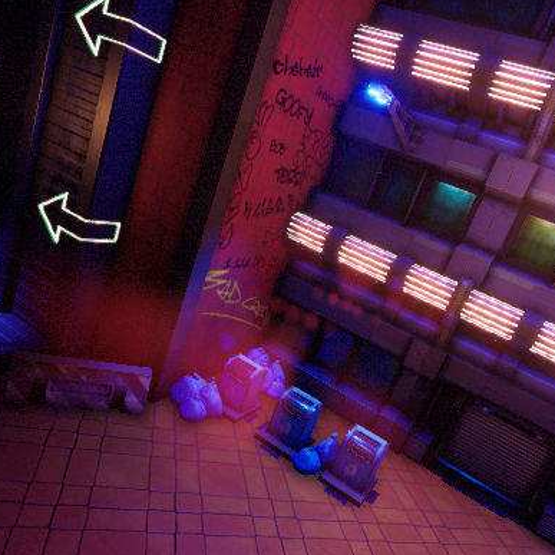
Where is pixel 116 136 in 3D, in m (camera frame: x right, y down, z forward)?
(-3.13, -2.75, 9.73)

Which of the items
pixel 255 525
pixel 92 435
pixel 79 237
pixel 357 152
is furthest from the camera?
pixel 357 152

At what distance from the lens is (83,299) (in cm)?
1069

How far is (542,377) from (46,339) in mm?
11337

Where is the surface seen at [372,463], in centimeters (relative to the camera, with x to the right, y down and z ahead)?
(198, 388, 912)

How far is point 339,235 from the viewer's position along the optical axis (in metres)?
11.5

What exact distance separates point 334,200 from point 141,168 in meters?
4.80

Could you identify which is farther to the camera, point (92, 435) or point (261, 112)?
point (261, 112)

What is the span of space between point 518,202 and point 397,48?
446cm

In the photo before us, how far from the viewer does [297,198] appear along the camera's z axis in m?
12.1

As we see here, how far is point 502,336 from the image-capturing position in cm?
982

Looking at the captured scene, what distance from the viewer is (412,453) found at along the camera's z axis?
11.3 m

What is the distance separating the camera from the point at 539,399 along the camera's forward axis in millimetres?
9774

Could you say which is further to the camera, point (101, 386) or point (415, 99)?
point (415, 99)

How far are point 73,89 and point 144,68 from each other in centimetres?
172

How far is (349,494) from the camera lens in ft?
29.9

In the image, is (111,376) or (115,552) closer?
(115,552)

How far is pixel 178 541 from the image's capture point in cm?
704

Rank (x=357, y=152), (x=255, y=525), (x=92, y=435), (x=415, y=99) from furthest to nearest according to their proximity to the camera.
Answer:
(x=357, y=152) > (x=415, y=99) > (x=92, y=435) > (x=255, y=525)

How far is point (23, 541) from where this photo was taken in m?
6.39

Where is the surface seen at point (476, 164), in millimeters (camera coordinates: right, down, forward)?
(4620, -2586, 10349)

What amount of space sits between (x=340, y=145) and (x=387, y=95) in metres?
4.06

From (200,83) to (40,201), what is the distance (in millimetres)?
4548
